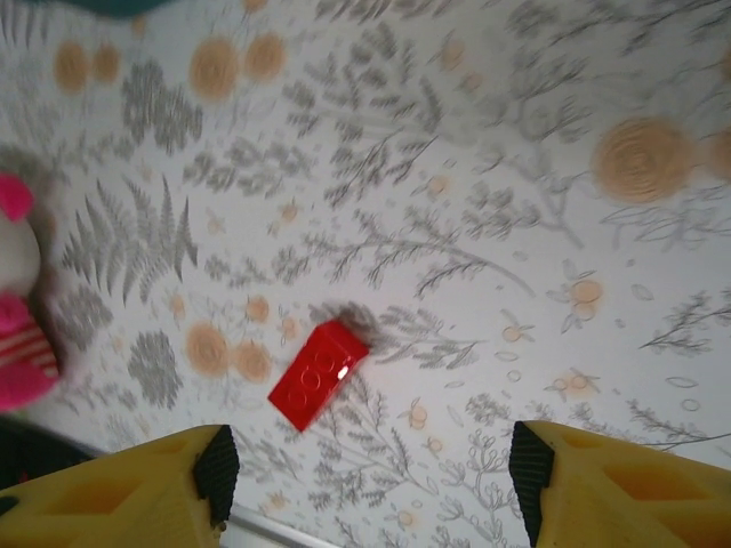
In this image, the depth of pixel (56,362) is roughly 38cm.
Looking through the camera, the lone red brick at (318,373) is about 26cm away.
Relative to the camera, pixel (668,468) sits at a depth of 7cm.
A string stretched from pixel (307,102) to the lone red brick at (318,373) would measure 16cm.
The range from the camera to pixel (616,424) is 22cm.
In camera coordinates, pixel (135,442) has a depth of 37cm.
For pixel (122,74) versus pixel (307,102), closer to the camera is pixel (307,102).
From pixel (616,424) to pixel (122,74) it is 39cm.
